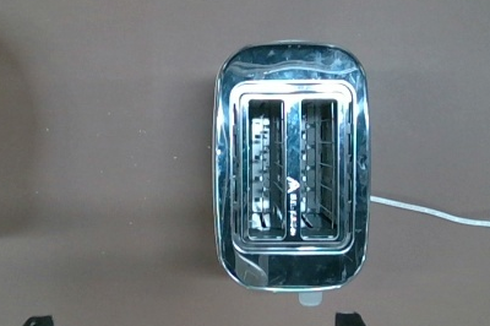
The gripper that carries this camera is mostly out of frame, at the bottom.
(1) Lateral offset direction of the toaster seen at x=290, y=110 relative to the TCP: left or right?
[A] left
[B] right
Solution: B
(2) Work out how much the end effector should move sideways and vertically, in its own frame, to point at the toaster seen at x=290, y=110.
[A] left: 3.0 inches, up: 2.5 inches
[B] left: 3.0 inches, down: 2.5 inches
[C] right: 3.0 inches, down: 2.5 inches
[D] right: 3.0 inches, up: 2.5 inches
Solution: D
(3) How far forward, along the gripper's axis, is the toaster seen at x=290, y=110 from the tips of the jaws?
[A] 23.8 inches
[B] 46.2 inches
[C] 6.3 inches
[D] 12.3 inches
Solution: D
